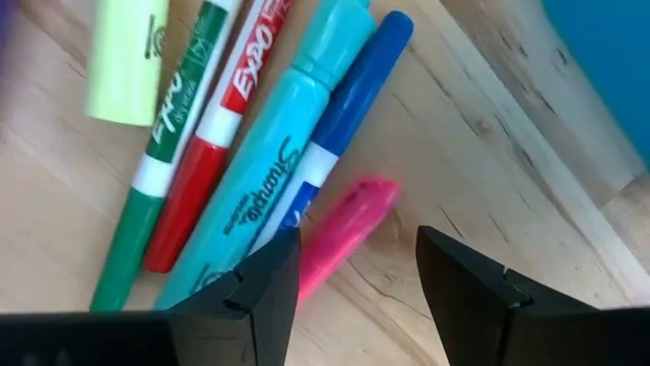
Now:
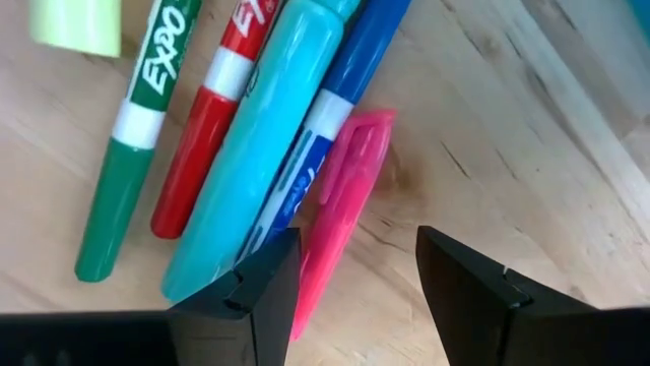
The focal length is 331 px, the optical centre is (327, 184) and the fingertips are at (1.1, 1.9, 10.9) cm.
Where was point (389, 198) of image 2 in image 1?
[392, 255]
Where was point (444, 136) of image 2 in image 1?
[441, 202]
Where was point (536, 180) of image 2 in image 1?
[526, 243]
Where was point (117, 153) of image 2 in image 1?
[134, 200]
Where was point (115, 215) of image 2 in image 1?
[131, 255]
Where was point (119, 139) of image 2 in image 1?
[137, 189]
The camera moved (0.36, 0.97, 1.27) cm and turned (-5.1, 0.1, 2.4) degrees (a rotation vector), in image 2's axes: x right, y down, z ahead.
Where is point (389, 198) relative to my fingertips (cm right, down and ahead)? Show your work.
In image 1: (392, 255)
Lens distortion: small
With the camera's turn undone = (392, 255) rotated by (5.1, -0.1, -2.4) degrees = (393, 222)
Parallax in y = 222 - 198 = 24 px
Pixels from centre = 222 - 184 = 38 px
Depth = (focal length * move down - pixels from centre * move ahead) / parallax = (331 * 0.97 - 38 * 1.27) / 24 = (321.07 - 48.26) / 24 = 272.81 / 24 = 11.4 cm
Right of the camera = (x - centre x) * depth / focal length = (389 - 327) * 11.4 / 331 = 2.1 cm
Down from the camera = (y - centre y) * depth / focal length = (198 - 184) * 11.4 / 331 = 0.5 cm
From the fingertips = (right, down, depth) - fingertips = (2.1, 0.5, 11.4) - (1.1, 1.9, 10.9) = (1.0, -1.4, 0.5) cm
Would closing now pinch that exact spot? maybe
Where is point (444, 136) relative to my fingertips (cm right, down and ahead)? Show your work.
In image 1: (441, 202)
Lens distortion: small
With the camera's turn undone = (441, 202) rotated by (5.1, -0.1, -2.4) degrees = (440, 168)
Parallax in y = 168 - 136 = 32 px
Pixels from centre = 168 - 184 = -16 px
Depth = (focal length * move down - pixels from centre * move ahead) / parallax = (331 * 0.97 - (-16) * 1.27) / 32 = (321.07 - (-20.32)) / 32 = 341.39 / 32 = 10.7 cm
Right of the camera = (x - centre x) * depth / focal length = (444 - 327) * 10.7 / 331 = 3.8 cm
Down from the camera = (y - centre y) * depth / focal length = (136 - 184) * 10.7 / 331 = -1.6 cm
From the fingertips = (right, down, depth) - fingertips = (3.8, -1.6, 10.7) - (1.1, 1.9, 10.9) = (2.7, -3.5, -0.2) cm
Would closing now pinch that exact spot? no
